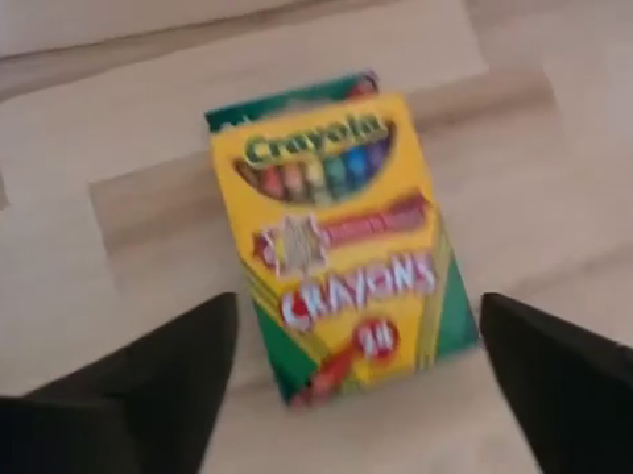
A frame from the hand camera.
In this picture, how far from the camera is the surface at column 605, row 159? [cm]
Approximately 19.1 centimetres
In this picture, how far from the camera is the surface at column 214, row 398? [cm]
Approximately 9.0 centimetres
In this picture, how far from the camera is the surface at column 145, row 211? [cm]
Approximately 16.7 centimetres
In this picture, how far from the camera is the surface at column 321, row 86? [cm]
Approximately 15.8 centimetres
In this picture, how far from the camera is the surface at column 116, row 286? [cm]
Approximately 16.3 centimetres
In this picture, how far from the camera is the surface at column 318, row 54? [cm]
Approximately 18.2 centimetres
Estimate, in the real 3D scene, the distance from the surface at column 116, row 286 to the surface at column 321, row 86. [cm]
Approximately 10.8 centimetres
what is distance of the surface at column 545, row 292 to the camera
[cm]
Approximately 18.1 centimetres
